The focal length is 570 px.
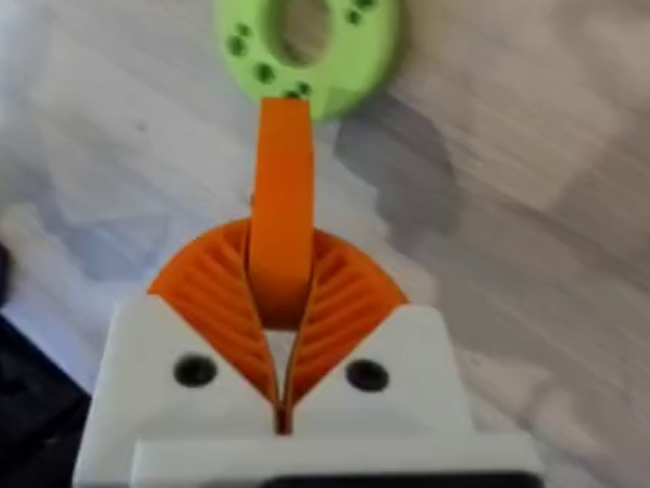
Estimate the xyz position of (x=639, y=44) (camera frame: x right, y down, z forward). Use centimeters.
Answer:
(12.0, -7.7, 22.8)

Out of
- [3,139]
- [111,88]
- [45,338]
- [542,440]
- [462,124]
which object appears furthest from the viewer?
[45,338]

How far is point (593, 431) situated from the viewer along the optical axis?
28.2 cm

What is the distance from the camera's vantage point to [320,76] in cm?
26.1

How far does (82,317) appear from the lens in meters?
0.410

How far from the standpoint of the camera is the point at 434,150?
0.889 ft

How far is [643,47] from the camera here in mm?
228

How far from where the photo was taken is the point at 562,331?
275mm

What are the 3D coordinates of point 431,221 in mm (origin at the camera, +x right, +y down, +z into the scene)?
(51, -11, 283)

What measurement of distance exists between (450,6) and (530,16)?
0.033m

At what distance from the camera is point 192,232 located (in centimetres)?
34.4

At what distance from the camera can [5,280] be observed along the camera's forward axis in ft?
1.416

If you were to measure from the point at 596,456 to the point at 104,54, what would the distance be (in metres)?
0.340

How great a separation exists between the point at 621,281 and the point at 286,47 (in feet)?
0.611

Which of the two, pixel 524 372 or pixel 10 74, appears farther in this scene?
pixel 10 74

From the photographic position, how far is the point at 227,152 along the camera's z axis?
316mm

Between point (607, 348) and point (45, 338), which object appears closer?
point (607, 348)

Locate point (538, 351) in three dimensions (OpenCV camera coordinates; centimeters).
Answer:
(10.0, 5.1, 28.2)

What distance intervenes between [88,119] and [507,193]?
25.4 cm

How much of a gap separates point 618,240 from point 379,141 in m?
0.112

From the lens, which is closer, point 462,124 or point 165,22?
point 462,124

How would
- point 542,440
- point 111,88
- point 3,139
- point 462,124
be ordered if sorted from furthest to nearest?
point 3,139
point 111,88
point 542,440
point 462,124

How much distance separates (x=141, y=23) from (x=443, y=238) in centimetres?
20.5
